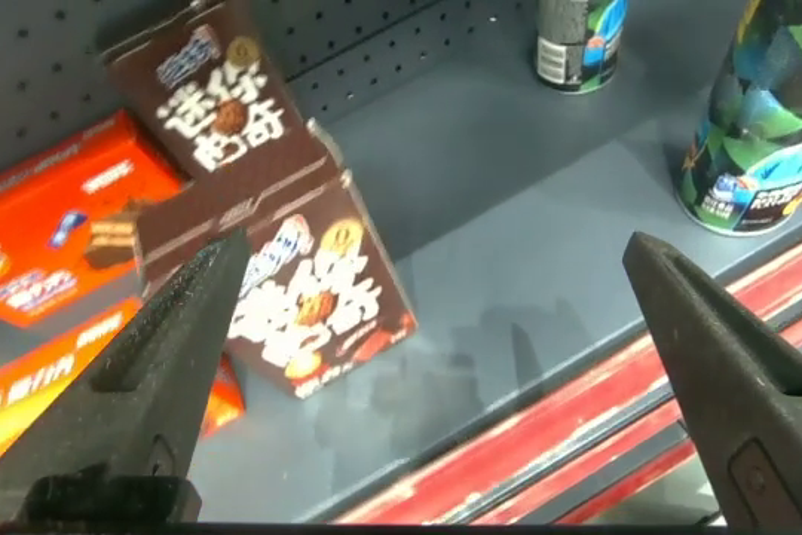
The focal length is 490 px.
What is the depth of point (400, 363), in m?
0.312
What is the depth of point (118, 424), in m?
0.068
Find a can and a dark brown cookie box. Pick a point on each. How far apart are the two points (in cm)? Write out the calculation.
Can: at (578, 23), depth ≈ 34.0 cm
Dark brown cookie box: at (198, 51), depth ≈ 30.4 cm
Difference in the image plane ≈ 25.4 cm
Depth difference = 34.0 − 30.4 = 3.6 cm
Total distance = √(difference in the image plane² + depth difference²) = √(25.4² + 3.6²) = 25.7 cm
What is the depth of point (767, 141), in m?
0.249
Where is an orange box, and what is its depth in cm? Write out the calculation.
Position in the image: (30, 238)
Edge pixels: (17, 166), (82, 293)
Size in pixels = √((82 − 17)² + (293 − 166)²) = 143 px
Physical size ≈ 10.8 cm
Depth = focal length × physical size / size in pixels = 490 × 10.8 / 143 = 37.0 cm
